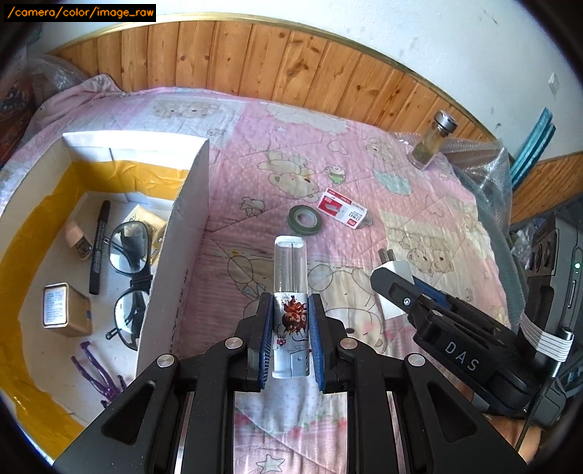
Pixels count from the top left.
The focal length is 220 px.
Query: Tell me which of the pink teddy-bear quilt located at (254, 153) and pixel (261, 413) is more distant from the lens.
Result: The pink teddy-bear quilt located at (254, 153) is farther.
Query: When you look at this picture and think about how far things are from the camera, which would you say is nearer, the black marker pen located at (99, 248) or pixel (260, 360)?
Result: That would be pixel (260, 360).
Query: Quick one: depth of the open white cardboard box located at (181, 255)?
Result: It's 17.3 centimetres away.
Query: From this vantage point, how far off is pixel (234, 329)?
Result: Depth: 22.1 centimetres.
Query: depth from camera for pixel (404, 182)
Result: 46.4 centimetres from the camera.
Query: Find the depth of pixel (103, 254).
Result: Around 21.1 centimetres.
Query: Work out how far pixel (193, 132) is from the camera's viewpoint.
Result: That's 37.1 centimetres.
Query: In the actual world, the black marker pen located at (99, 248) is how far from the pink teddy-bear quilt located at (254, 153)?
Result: About 29.5 centimetres.
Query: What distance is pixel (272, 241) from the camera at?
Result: 29.0 centimetres or so.
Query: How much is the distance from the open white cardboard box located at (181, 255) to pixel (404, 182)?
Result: Around 48.6 centimetres, point to point.
